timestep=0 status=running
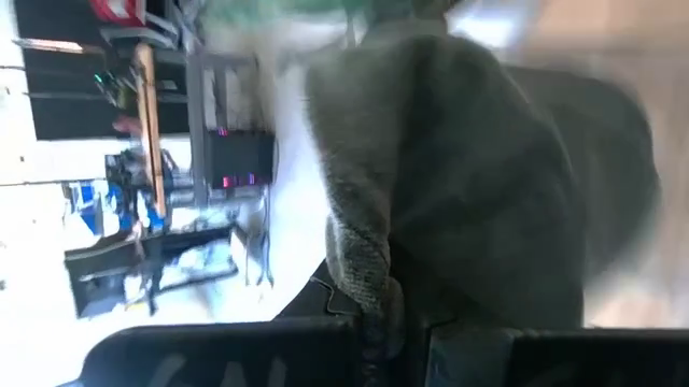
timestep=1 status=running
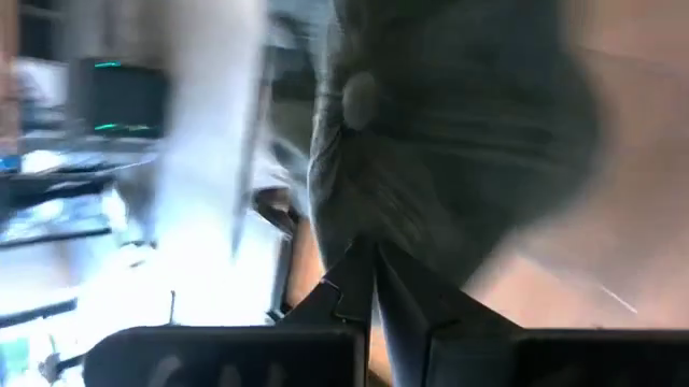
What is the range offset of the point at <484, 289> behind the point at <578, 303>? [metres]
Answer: From the camera, the point at <484, 289> is more distant than the point at <578, 303> by 0.04 metres.
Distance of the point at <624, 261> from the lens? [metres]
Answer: In this image, the depth of the point at <624, 261> is roughly 0.23 metres.
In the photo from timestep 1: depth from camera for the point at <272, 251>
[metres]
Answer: The point at <272, 251> has a depth from the camera of 0.47 metres.
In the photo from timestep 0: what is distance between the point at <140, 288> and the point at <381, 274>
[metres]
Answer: The actual distance between the point at <140, 288> and the point at <381, 274> is close to 3.41 metres.
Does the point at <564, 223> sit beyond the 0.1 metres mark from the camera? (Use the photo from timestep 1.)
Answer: Yep.
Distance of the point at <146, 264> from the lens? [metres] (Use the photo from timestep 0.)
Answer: The point at <146, 264> has a depth from the camera of 2.85 metres.
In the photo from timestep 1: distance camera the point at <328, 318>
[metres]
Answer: The distance from the camera to the point at <328, 318> is 0.06 metres.
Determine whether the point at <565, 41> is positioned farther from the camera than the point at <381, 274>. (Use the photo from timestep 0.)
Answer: Yep.
